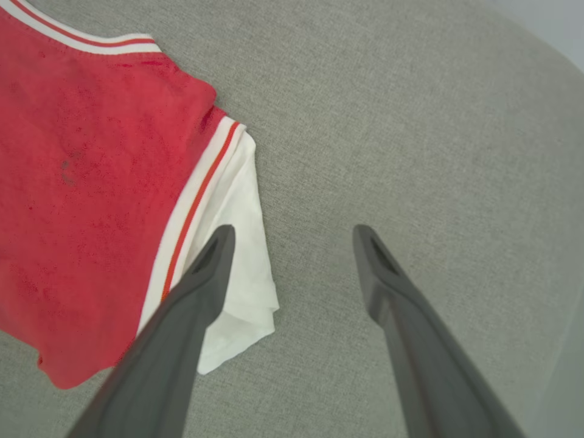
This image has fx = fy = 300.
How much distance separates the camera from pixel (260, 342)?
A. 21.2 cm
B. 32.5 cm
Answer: A.
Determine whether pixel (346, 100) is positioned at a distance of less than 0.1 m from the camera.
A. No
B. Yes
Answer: A.
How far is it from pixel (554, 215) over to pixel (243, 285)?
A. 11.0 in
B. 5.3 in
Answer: A.
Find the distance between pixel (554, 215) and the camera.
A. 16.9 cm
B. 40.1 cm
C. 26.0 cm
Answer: C.
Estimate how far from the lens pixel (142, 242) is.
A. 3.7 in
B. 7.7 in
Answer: B.
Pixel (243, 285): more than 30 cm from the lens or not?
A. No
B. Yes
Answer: A.
